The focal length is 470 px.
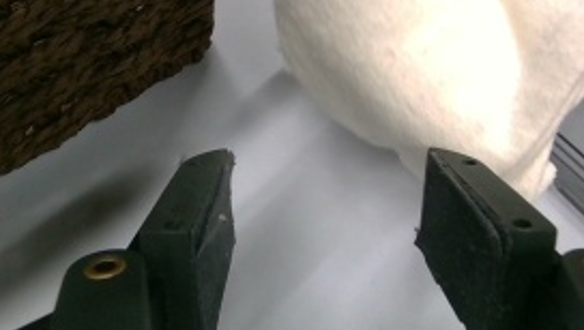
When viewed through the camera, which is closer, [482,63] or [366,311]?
[482,63]

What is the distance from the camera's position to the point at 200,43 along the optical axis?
142 millimetres

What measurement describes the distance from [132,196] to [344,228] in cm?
6.2

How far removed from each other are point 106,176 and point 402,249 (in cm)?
8.8

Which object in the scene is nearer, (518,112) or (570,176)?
(518,112)

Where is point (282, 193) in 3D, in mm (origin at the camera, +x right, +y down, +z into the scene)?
(-3, 9, 139)

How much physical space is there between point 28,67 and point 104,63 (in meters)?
0.020

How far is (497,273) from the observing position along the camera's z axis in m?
0.068

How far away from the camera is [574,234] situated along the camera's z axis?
5.71 inches

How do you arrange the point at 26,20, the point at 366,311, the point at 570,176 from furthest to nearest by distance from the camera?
the point at 570,176, the point at 366,311, the point at 26,20

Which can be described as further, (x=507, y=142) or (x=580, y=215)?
(x=580, y=215)

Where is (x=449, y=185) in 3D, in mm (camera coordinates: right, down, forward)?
(28, 4, 82)

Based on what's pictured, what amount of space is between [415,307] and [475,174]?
0.062 m

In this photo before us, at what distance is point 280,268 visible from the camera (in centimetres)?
13.0

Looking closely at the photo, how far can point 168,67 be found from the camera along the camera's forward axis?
14.1 centimetres

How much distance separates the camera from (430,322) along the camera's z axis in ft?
0.427

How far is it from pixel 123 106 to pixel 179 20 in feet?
0.107

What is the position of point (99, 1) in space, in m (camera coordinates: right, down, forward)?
(-0.044, -0.038, 0.105)

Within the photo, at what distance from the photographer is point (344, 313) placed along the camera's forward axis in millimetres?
128

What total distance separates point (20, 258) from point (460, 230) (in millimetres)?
109

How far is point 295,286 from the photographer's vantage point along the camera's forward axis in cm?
12.9

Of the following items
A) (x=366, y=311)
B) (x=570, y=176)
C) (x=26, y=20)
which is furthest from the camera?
(x=570, y=176)

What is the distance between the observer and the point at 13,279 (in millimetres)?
119
